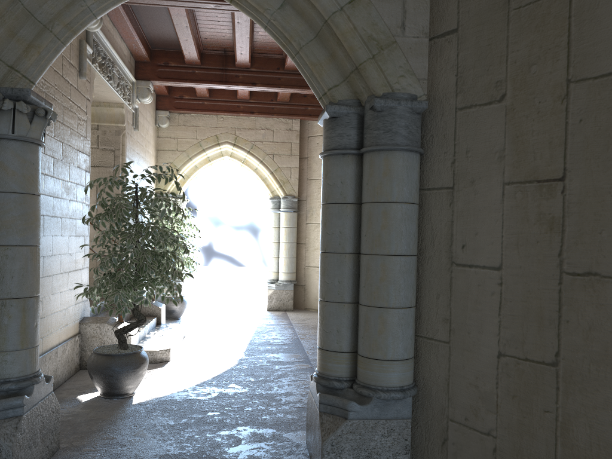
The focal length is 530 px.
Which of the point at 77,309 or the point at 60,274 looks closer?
the point at 60,274

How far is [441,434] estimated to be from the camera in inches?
92.8

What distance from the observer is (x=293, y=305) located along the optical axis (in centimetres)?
813

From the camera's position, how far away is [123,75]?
18.3 feet

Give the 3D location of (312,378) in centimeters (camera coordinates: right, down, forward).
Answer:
(3, 61, 259)

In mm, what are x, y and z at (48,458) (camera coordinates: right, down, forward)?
(-1258, 1000, 2589)

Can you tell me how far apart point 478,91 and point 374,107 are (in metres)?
0.43

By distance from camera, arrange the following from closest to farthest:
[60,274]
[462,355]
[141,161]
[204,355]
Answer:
[462,355]
[60,274]
[204,355]
[141,161]

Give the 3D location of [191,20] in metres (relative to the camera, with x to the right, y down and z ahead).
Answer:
(-1.12, -2.28, 5.16)

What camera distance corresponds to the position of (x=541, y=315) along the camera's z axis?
197cm

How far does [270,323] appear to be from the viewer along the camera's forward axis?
696 centimetres

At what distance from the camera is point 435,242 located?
7.85 feet

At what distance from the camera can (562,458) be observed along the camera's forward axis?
190 cm

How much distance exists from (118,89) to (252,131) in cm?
285

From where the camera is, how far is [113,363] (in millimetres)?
3496

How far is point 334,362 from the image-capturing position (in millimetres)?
2490

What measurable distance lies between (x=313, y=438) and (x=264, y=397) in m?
1.17

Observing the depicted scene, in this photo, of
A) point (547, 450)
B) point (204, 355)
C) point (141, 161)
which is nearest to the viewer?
point (547, 450)

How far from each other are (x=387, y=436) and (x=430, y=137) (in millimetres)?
1362

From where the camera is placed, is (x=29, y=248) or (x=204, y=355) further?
(x=204, y=355)

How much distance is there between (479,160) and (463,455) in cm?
125

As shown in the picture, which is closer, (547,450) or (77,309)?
(547,450)

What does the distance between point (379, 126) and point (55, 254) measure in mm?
2608
